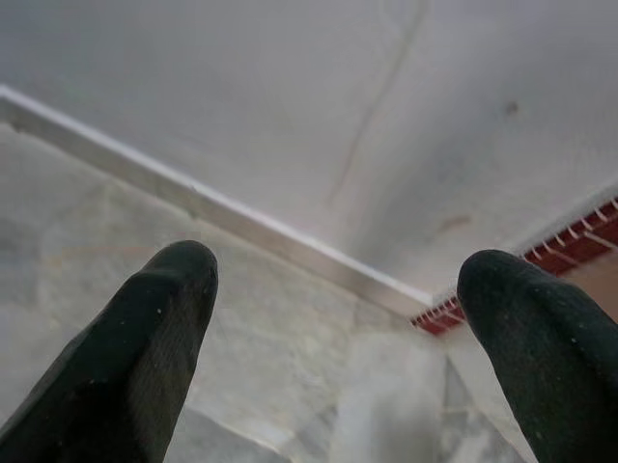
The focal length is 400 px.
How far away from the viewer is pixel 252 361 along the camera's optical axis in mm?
713

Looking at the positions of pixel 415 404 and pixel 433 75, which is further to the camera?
pixel 415 404

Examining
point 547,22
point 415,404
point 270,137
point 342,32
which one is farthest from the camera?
point 415,404

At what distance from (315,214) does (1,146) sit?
684 millimetres

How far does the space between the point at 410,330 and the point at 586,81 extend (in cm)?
58.6

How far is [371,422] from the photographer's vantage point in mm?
724

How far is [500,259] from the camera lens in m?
0.091

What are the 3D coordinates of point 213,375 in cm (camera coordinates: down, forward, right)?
(25.0, 68.4, -17.0)

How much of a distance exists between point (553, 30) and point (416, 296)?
0.531 m

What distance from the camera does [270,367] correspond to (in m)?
0.717

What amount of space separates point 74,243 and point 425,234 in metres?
0.664

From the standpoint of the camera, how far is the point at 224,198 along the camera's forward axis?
769mm

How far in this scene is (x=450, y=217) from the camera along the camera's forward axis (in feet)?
1.934

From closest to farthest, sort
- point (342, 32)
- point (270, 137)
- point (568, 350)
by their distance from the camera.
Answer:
point (568, 350) < point (342, 32) < point (270, 137)

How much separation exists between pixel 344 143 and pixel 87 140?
0.561 m

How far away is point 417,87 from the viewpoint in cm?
45.0

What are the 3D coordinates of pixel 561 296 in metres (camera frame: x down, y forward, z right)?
(0.012, 0.072, 0.046)

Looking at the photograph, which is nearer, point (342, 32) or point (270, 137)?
point (342, 32)

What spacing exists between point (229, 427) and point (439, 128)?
56.8 centimetres

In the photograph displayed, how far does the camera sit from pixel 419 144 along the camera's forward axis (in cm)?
51.0

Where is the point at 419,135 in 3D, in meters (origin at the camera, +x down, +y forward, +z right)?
(-0.124, 0.500, 0.138)

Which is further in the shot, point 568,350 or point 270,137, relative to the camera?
point 270,137

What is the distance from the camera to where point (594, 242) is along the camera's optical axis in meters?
0.494
